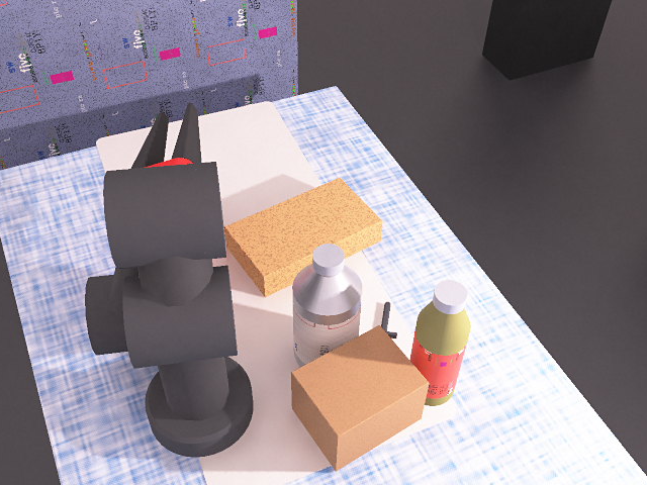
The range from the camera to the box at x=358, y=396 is 69 centimetres.
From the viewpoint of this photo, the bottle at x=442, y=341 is 68 centimetres away.
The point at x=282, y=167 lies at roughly 101 centimetres from the camera.
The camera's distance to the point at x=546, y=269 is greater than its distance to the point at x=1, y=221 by 96 centimetres.
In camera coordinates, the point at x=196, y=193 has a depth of 57 centimetres.
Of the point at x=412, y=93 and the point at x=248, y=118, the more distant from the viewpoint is the point at x=412, y=93.
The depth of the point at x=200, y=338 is 60 centimetres.
